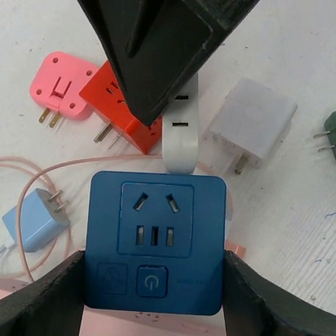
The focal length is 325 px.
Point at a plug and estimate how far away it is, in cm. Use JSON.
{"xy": [181, 145], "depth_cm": 14.2}
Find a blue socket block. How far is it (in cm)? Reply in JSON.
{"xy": [156, 240], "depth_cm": 13.3}
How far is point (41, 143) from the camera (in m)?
0.323
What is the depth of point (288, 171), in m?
0.283
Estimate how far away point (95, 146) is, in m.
0.314
